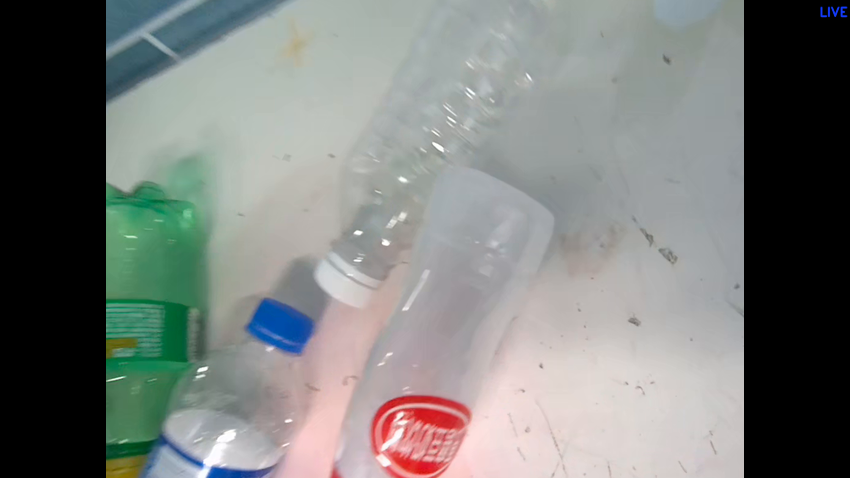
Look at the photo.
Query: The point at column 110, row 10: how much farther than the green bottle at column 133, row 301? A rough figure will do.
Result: ~120 millimeters.
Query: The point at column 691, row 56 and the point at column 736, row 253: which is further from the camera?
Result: The point at column 691, row 56.
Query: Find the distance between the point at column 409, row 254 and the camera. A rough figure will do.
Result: ~233 millimeters.
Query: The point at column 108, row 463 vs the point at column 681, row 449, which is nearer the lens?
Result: The point at column 681, row 449.
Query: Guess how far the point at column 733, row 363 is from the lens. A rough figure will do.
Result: ~161 millimeters.
